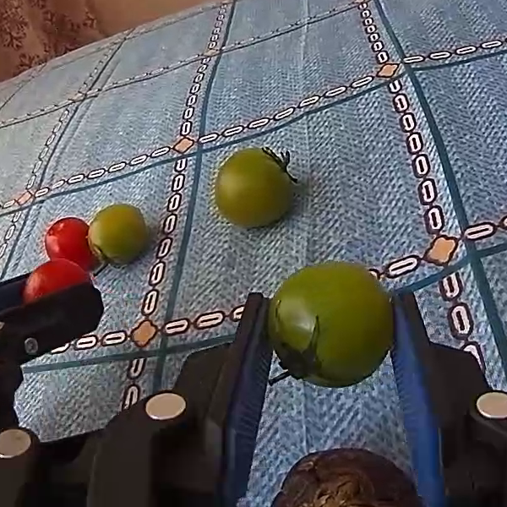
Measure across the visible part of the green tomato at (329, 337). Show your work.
True size: about 2.9 cm
Opposite edges: (329, 261), (329, 387)
Size in the image = 387 - 261 = 126 px
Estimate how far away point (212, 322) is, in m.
0.20
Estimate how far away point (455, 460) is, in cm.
6.9
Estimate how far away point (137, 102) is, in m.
0.36
